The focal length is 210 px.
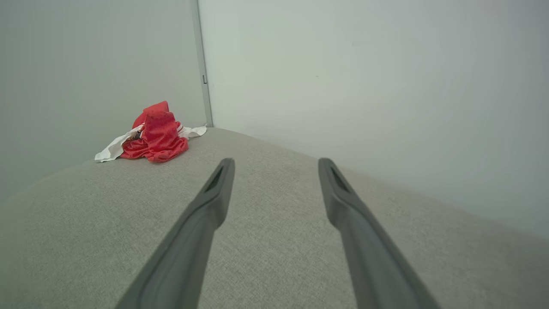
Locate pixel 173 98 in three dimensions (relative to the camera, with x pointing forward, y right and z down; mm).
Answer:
(860, -415, -224)

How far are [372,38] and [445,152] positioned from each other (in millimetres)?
322

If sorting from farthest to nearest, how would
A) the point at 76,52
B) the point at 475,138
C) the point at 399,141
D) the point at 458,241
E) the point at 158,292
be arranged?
the point at 76,52 > the point at 399,141 > the point at 475,138 > the point at 458,241 > the point at 158,292

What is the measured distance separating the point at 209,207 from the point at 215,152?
41.3cm

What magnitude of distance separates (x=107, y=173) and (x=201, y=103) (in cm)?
64.3

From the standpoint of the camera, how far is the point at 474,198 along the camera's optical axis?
45.8cm

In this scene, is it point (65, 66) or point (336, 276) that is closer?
point (336, 276)

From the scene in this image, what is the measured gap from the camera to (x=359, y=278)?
63 millimetres

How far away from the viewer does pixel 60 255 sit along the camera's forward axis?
240mm

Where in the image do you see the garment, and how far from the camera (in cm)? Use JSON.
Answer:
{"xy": [157, 133], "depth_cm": 42.7}

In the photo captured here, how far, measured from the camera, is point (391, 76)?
1.624 feet

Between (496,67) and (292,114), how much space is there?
0.501 metres

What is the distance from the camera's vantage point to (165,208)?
303mm

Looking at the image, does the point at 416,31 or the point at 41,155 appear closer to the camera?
the point at 416,31

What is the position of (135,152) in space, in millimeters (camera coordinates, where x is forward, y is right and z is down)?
(438, -293, -1)

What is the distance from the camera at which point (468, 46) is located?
0.391 m

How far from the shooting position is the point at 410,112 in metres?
0.492

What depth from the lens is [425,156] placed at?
49.9 centimetres
